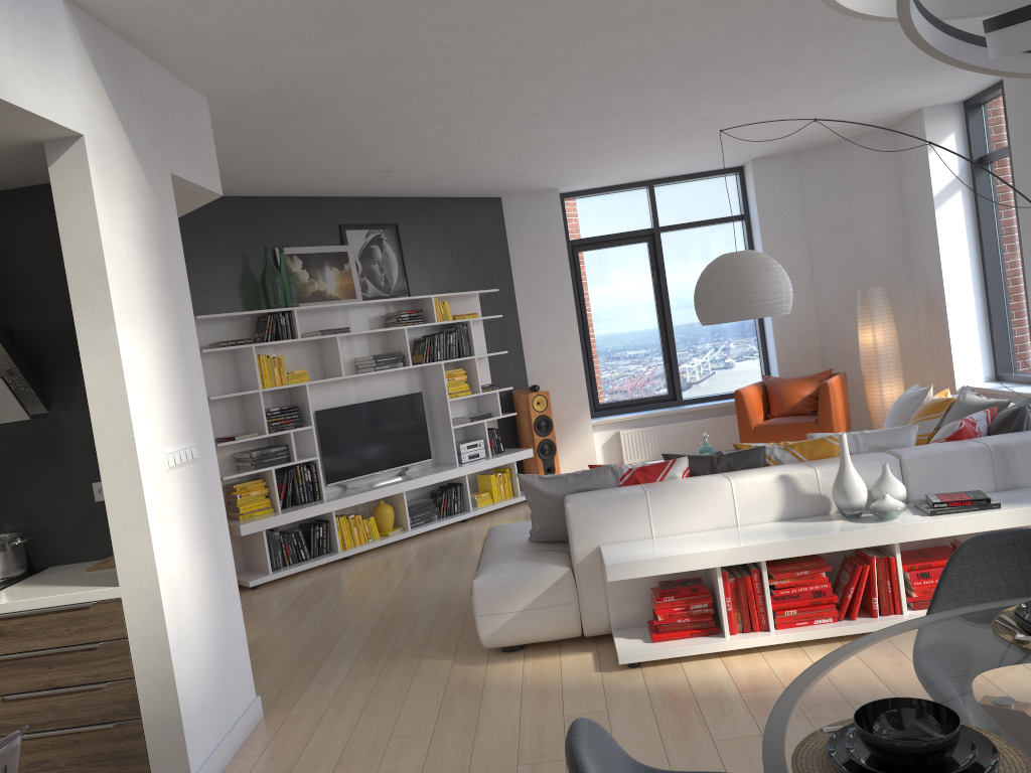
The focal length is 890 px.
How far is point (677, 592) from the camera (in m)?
4.186
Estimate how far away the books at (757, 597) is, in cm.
413.6
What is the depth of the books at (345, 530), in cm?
726.9
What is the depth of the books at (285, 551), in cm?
689.9
